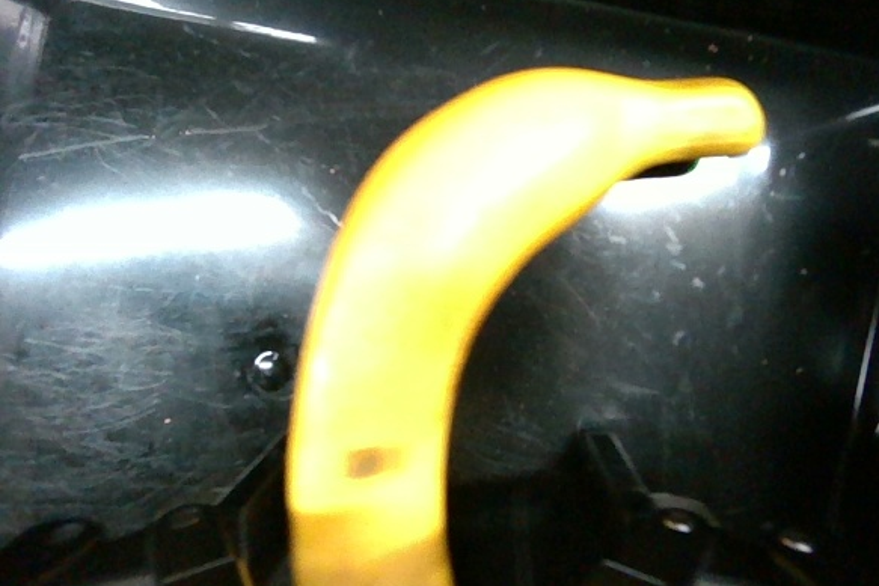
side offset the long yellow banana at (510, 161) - 1.5 cm right
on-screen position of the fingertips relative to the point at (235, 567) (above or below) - above
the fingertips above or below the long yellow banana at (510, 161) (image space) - below
